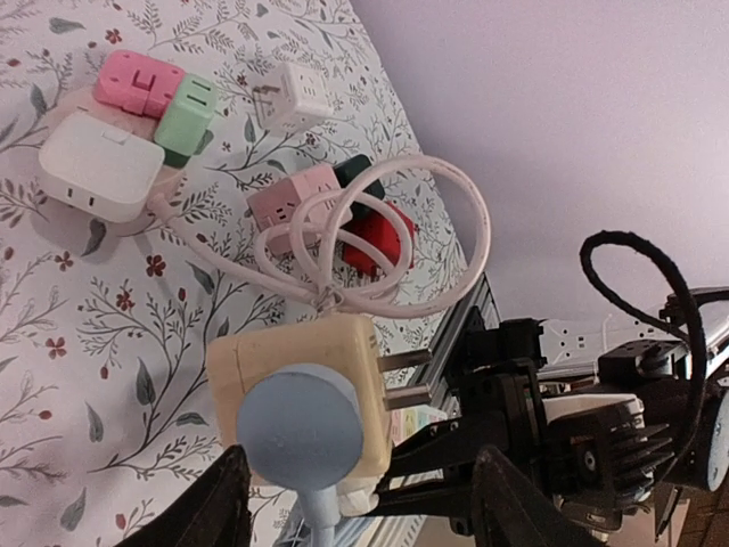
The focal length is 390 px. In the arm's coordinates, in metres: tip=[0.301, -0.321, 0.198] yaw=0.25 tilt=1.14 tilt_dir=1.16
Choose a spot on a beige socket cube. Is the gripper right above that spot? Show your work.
Beige socket cube: pixel (340, 342)
Where the gripper would land: (352, 468)
Offset right in the image ~ 0.006 m, after correcting for the viewing angle (in raw pixels, the point is left of the landing spot)
Offset up in the image ~ 0.037 m
Image right, in the arm's axes = (cos(yaw), sin(yaw)) = (cos(0.25), sin(0.25)) = (0.969, 0.247)
Image up, in the arm's axes = (-sin(yaw), cos(yaw)) = (-0.247, 0.969)
Move = offset right * image right + offset up * image up = 0.006 * (0.969, 0.247) + 0.037 * (-0.247, 0.969) = (-0.003, 0.037) m
New position = tip + move = (0.301, -0.321) + (-0.003, 0.037) = (0.298, -0.284) m
Length of the move = sqrt((-0.003)**2 + 0.037**2) = 0.037 m
Lined up (within 0.02 m)? 0.037 >= 0.02, so no
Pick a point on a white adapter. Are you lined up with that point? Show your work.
White adapter: pixel (99, 168)
Where the gripper would land: (352, 468)
Offset right in the image ~ -0.057 m
Offset up in the image ~ 0.125 m
Image right, in the arm's axes = (cos(yaw), sin(yaw)) = (cos(0.25), sin(0.25)) = (0.969, 0.247)
Image up, in the arm's axes = (-sin(yaw), cos(yaw)) = (-0.247, 0.969)
Move = offset right * image right + offset up * image up = -0.057 * (0.969, 0.247) + 0.125 * (-0.247, 0.969) = (-0.086, 0.107) m
New position = tip + move = (0.301, -0.321) + (-0.086, 0.107) = (0.215, -0.214) m
Length of the move = sqrt((-0.086)**2 + 0.107**2) = 0.137 m
Lined up (within 0.02 m)? 0.137 >= 0.02, so no
